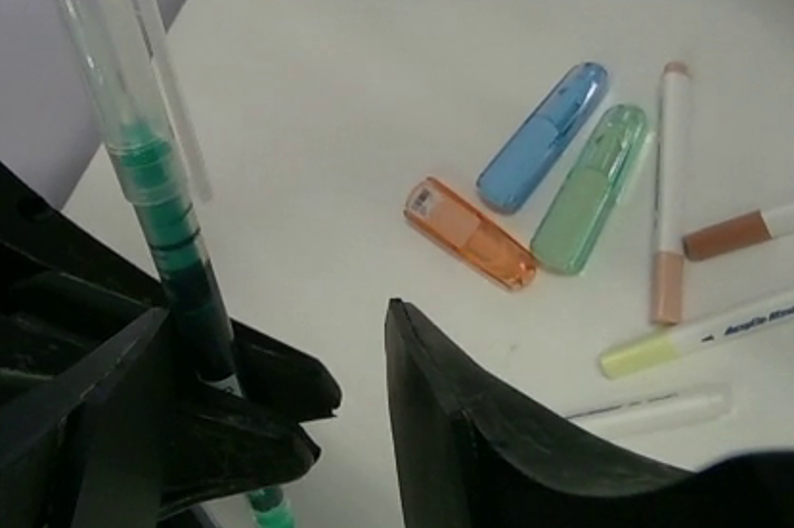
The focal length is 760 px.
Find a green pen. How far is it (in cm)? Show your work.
Pixel: (574, 222)
Opposite edges: (549, 269), (633, 106)
Apparent size = √((633 − 549)² + (269 − 106)²) = 183 px
Real size ≈ 8.7 cm
Depth = focal length × real size / apparent size = 760 × 8.7 / 183 = 36.1 cm
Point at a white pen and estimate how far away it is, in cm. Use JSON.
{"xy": [676, 79], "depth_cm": 34.6}
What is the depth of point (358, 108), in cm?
47.8
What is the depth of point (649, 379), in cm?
32.0
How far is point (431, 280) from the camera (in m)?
0.404
